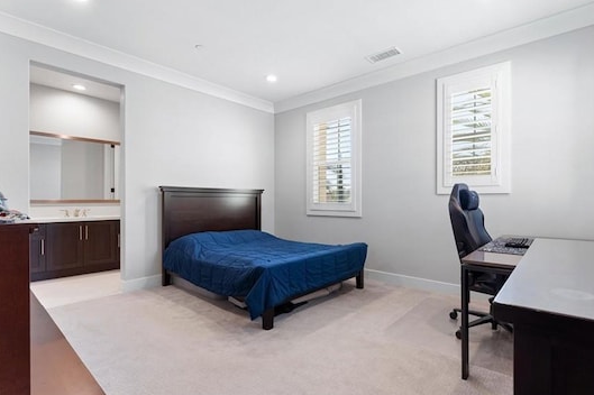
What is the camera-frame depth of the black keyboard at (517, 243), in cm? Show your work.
Opposite edges: (505, 242), (531, 243)
True span across the line of sight: about 19.6 cm
Span in pixels = sqrt((531 - 505)^2 + (243 - 242)^2) = 26 px
Focal length: about 300 px
Depth = focal length * true span / span in pixels = 300 * 19.6 / 26 = 226.2 cm
